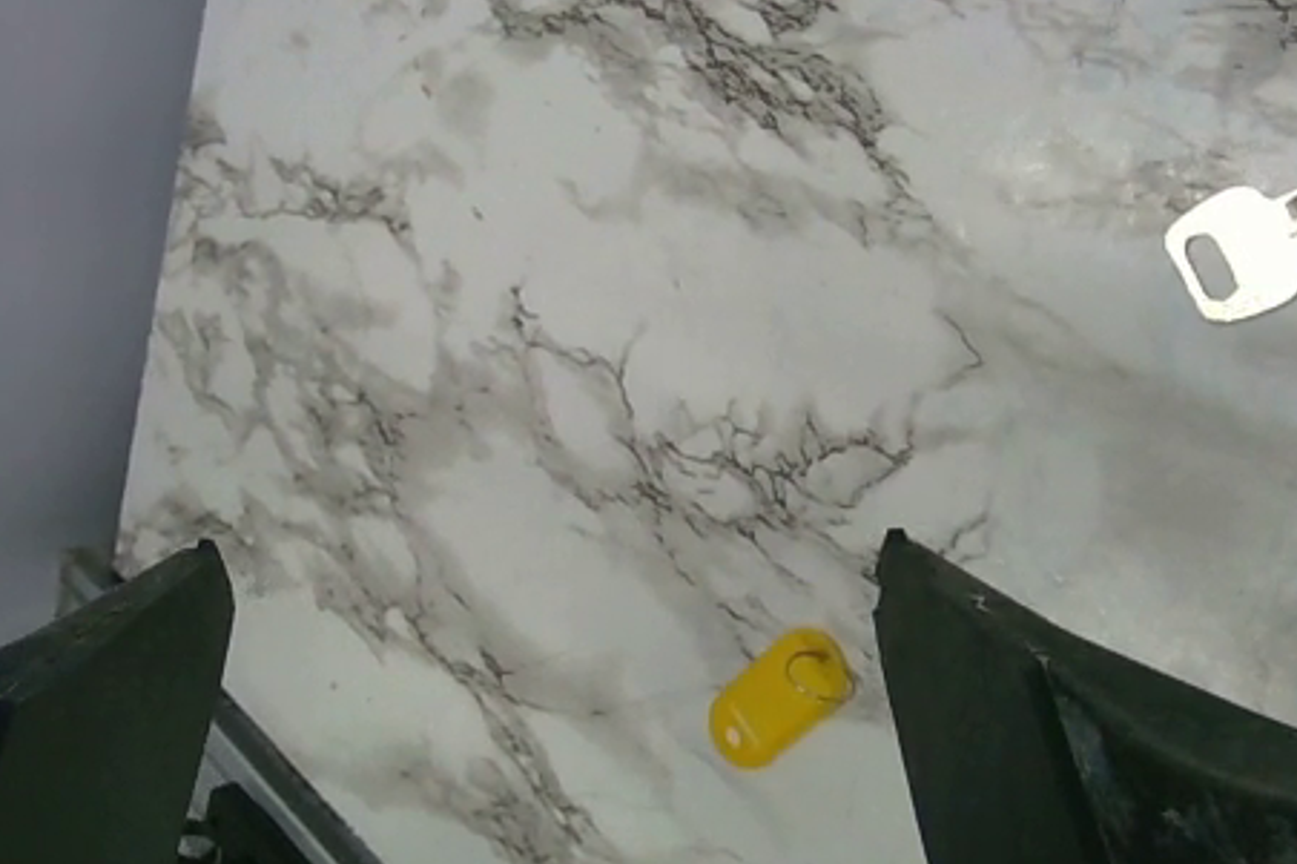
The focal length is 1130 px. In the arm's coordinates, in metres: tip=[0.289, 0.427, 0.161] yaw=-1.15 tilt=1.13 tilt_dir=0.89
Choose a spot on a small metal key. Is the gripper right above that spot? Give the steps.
Small metal key: pixel (1261, 233)
Where the gripper would land: (1011, 539)
Gap right in the picture ≈ 0.053 m
Gap up in the picture ≈ 0.060 m
Picture right, in the arm's axes = (cos(yaw), sin(yaw)) = (cos(-1.15), sin(-1.15)) = (0.408, -0.913)
Picture up, in the arm's axes = (-sin(yaw), cos(yaw)) = (0.913, 0.408)
Move = gap right × picture right + gap up × picture up = 0.053 × (0.408, -0.913) + 0.060 × (0.913, 0.408) = (0.076, -0.024) m
Target = tip + move = (0.289, 0.427) + (0.076, -0.024) = (0.365, 0.403) m
Length of the move = √(0.076² + (-0.024)²) = 0.080 m
Lined up (within 0.02 m)? 0.080 ≥ 0.02, so no
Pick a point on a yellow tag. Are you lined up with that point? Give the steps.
Yellow tag: pixel (796, 681)
Where the gripper would land: (1011, 539)
Gap right in the picture ≈ -0.058 m
Gap up in the picture ≈ -0.037 m
Picture right, in the arm's axes = (cos(yaw), sin(yaw)) = (cos(-1.15), sin(-1.15)) = (0.408, -0.913)
Picture up, in the arm's axes = (-sin(yaw), cos(yaw)) = (0.913, 0.408)
Move = gap right × picture right + gap up × picture up = -0.058 × (0.408, -0.913) + (-0.037) × (0.913, 0.408) = (-0.057, 0.038) m
Target = tip + move = (0.289, 0.427) + (-0.057, 0.038) = (0.232, 0.465) m
Length of the move = √((-0.057)² + 0.038²) = 0.069 m
Lined up (within 0.02 m)? 0.069 ≥ 0.02, so no
